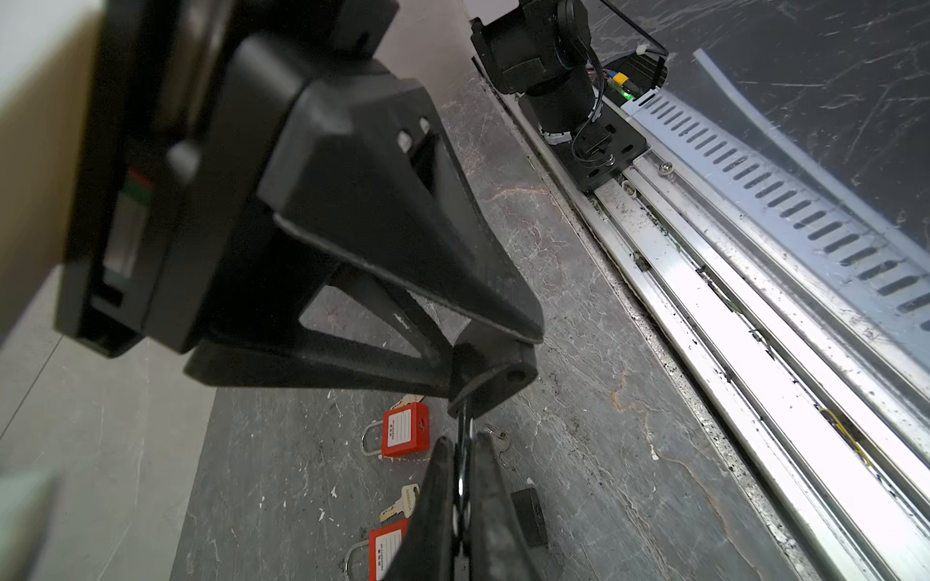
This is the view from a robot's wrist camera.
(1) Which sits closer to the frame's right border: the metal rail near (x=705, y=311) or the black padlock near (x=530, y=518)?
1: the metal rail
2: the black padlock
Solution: 1: the metal rail
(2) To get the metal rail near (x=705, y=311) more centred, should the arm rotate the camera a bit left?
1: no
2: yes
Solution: 1: no
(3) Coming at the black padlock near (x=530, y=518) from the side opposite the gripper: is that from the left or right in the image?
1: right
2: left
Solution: 1: right
